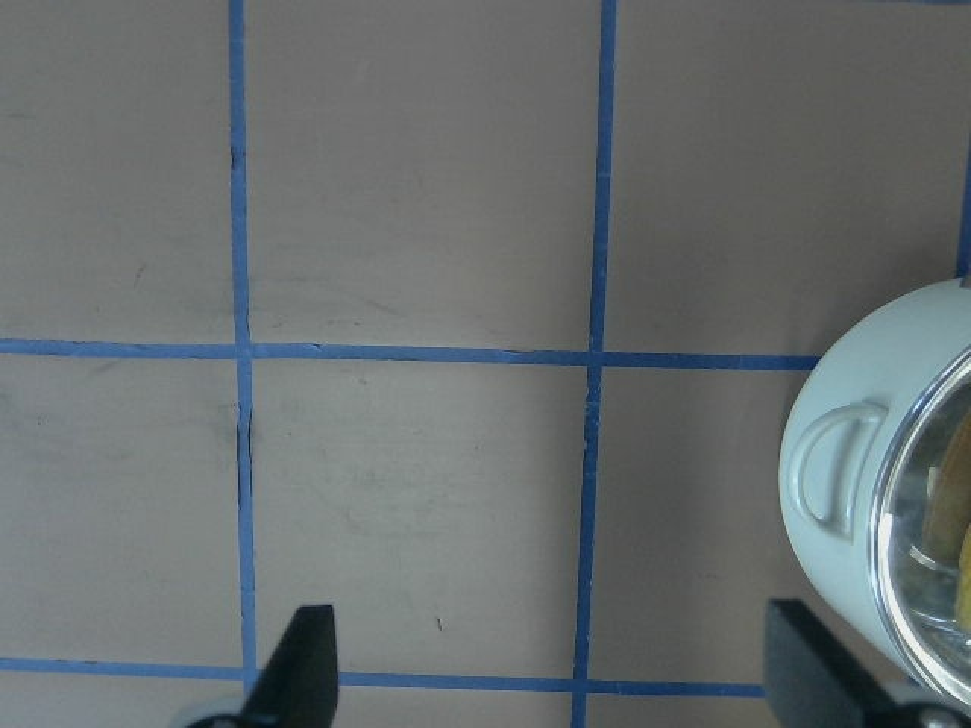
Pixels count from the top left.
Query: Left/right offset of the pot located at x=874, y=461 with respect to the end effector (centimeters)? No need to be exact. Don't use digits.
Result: right by eighteen centimetres
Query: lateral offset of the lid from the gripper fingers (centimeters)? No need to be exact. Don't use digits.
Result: right by twenty-two centimetres
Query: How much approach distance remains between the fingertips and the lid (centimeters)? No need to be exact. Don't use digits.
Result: twenty centimetres
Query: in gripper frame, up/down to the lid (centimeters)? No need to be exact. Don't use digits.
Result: down by ten centimetres
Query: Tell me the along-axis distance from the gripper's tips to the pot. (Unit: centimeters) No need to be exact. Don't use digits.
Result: eighteen centimetres
